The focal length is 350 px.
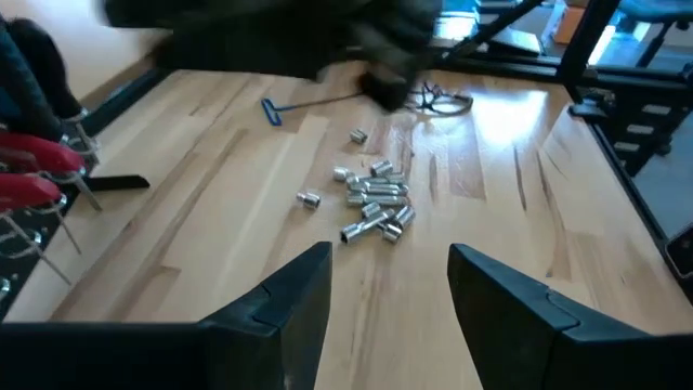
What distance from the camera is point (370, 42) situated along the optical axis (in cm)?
16.1

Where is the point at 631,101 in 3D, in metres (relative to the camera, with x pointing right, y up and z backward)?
(0.531, 0.183, -0.652)

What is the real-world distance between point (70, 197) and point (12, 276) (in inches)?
3.88

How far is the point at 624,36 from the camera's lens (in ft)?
6.037

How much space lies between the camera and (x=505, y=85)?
0.659 metres

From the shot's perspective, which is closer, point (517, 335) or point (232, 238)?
point (517, 335)

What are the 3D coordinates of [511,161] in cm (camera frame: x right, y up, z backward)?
(22.7, 5.1, -48.9)

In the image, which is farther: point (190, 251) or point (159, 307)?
point (190, 251)

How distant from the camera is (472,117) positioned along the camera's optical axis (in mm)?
570

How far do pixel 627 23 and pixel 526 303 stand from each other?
7.497 ft

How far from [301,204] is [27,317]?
0.878 feet

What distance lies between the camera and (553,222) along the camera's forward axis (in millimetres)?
407

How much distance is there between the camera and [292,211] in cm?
40.4

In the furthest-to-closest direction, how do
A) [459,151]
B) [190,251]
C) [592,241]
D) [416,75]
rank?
[459,151] → [592,241] → [190,251] → [416,75]

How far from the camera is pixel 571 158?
498 mm

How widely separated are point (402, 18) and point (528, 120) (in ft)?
1.662

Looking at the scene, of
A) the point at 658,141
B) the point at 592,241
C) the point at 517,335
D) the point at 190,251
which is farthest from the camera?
the point at 658,141

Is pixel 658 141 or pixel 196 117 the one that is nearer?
pixel 196 117

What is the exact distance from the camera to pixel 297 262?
0.088 m

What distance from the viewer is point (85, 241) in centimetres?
36.2

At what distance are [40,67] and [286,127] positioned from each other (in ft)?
0.972

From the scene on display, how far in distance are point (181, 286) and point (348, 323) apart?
6.34 inches

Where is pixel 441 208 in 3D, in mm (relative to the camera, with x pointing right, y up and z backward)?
(109, -12, -418)
